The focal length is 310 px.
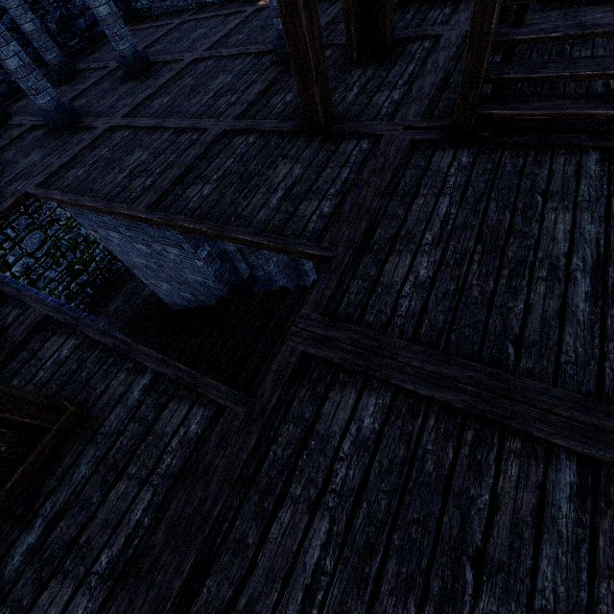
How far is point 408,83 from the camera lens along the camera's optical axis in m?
4.52

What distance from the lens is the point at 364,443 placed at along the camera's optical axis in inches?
81.0

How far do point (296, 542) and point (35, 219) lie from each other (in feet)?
47.8

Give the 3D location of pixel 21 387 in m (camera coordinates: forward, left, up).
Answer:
(3.02, 2.80, -0.79)

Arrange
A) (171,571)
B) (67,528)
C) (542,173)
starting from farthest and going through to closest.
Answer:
(542,173) → (67,528) → (171,571)

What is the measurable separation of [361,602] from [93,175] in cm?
656

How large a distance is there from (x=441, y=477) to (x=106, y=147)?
23.8ft

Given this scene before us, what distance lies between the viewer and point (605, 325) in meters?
2.12

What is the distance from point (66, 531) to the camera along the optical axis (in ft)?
7.15

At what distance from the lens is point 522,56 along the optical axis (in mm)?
4238

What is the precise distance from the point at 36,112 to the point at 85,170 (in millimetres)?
4890

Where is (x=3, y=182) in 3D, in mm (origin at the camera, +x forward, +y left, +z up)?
(5949, 5884, 2408)

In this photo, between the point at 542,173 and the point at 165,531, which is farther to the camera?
the point at 542,173

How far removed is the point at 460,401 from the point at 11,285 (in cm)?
524

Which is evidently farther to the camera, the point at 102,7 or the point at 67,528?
the point at 102,7

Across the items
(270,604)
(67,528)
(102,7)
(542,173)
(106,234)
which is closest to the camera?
(270,604)

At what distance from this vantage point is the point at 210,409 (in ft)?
8.00

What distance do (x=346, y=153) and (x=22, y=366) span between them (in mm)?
4354

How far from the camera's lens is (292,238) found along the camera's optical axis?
10.8 ft

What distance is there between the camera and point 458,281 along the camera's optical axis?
2562 millimetres

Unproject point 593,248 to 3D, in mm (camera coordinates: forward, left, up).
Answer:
(2449, -2285, 463)

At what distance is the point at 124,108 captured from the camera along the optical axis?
6.59 metres

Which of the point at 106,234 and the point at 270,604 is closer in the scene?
the point at 270,604
